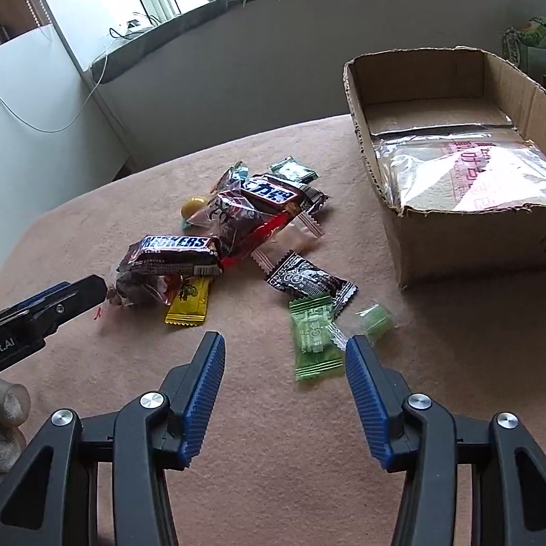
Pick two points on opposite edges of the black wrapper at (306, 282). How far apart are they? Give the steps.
True span ≈ 5.3 cm
Endpoints: (274, 265), (348, 304)
Span in pixels = √((348 - 274)² + (304 - 265)²) = 84 px
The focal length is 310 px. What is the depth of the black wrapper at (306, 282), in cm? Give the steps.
Depth = focal length · true span / span in pixels = 310 · 5.3 / 84 = 19.6 cm
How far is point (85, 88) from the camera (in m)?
0.649
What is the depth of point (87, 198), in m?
0.413
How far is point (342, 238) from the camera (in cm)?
21.0
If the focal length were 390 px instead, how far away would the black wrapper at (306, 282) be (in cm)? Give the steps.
Depth = focal length · true span / span in pixels = 390 · 5.3 / 84 = 24.6 cm
